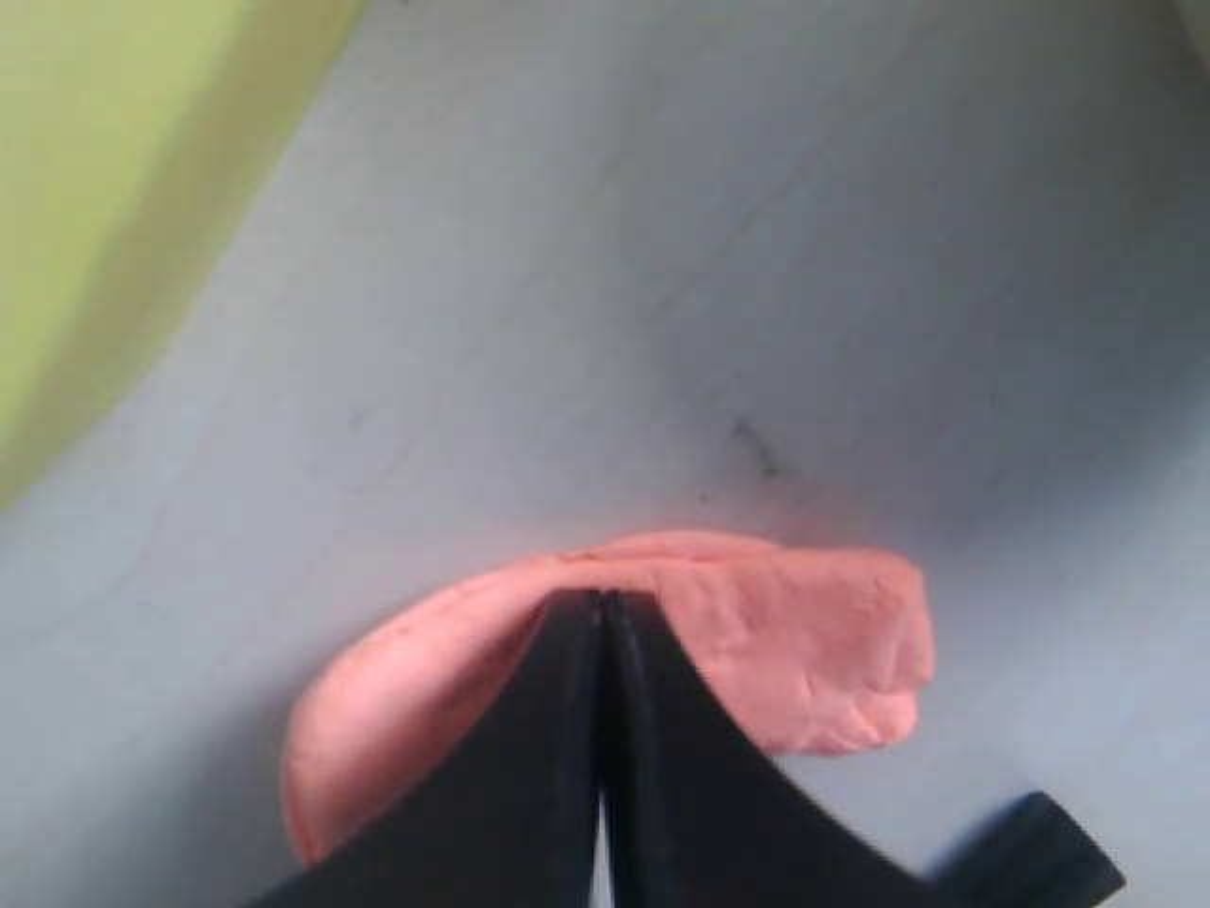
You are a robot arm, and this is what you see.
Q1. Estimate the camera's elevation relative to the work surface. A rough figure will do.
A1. 10 cm

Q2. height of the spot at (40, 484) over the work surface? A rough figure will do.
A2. 0 cm

